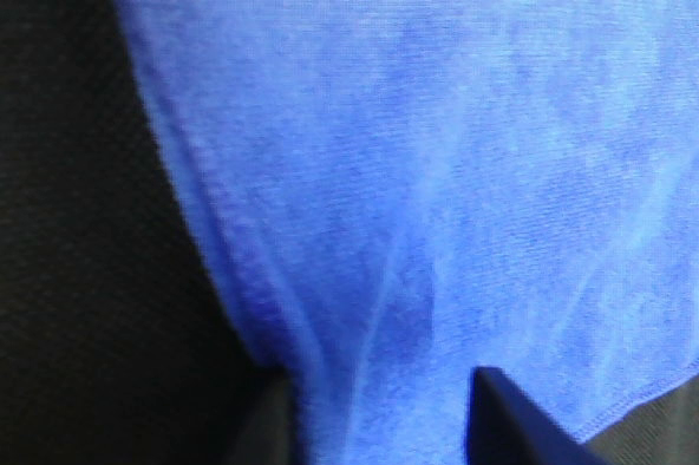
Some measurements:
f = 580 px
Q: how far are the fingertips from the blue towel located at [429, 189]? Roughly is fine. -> Around 5 cm, I'd say.
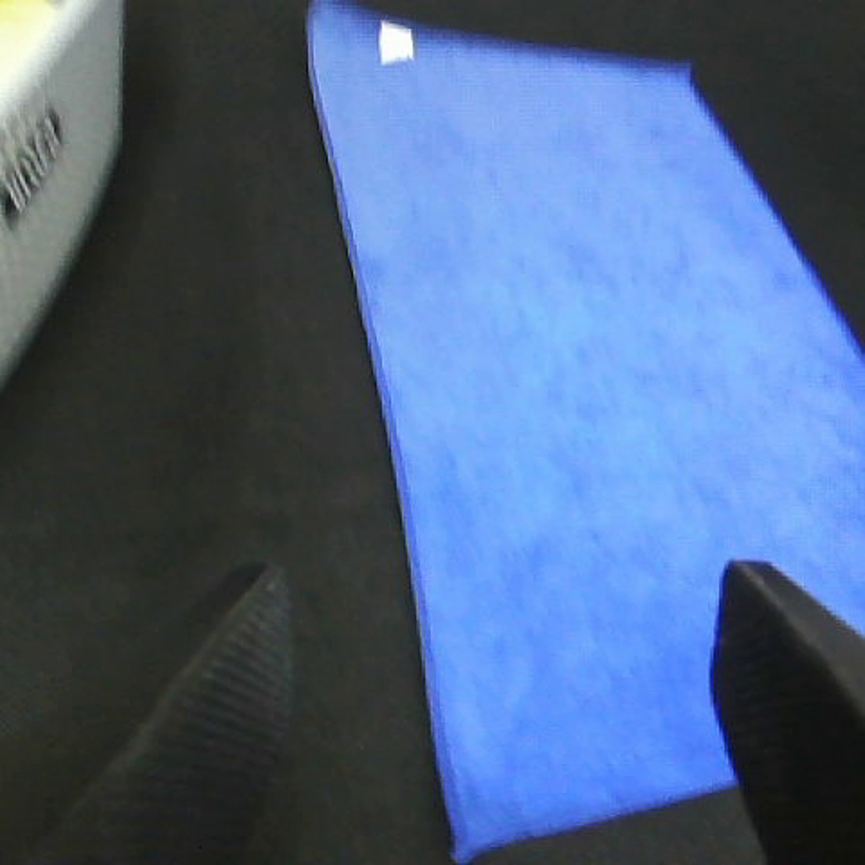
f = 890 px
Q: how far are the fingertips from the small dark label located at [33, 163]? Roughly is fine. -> Around 32 cm, I'd say.
